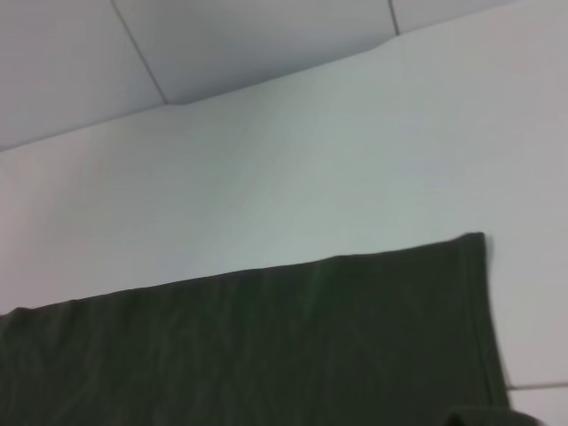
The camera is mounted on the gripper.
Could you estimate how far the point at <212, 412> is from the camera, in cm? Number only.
37.6
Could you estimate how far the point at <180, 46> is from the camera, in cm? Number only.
85.4
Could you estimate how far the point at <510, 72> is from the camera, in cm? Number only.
61.2
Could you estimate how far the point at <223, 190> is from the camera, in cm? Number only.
62.7
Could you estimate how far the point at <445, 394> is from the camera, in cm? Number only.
32.7
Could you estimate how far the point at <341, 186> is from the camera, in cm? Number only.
54.7
